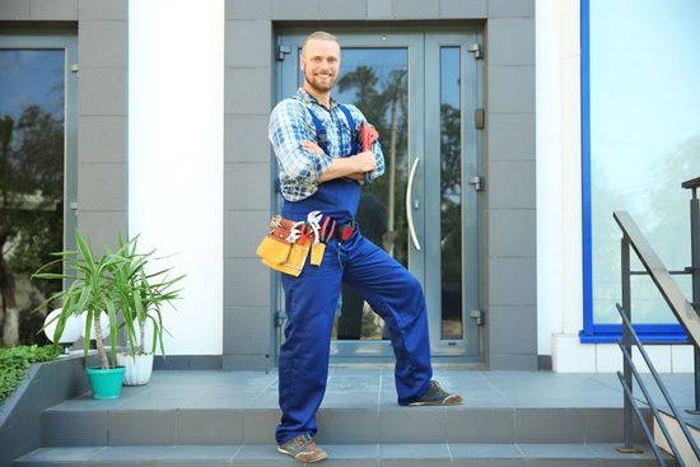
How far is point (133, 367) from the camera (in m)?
3.785
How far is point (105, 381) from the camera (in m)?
3.463
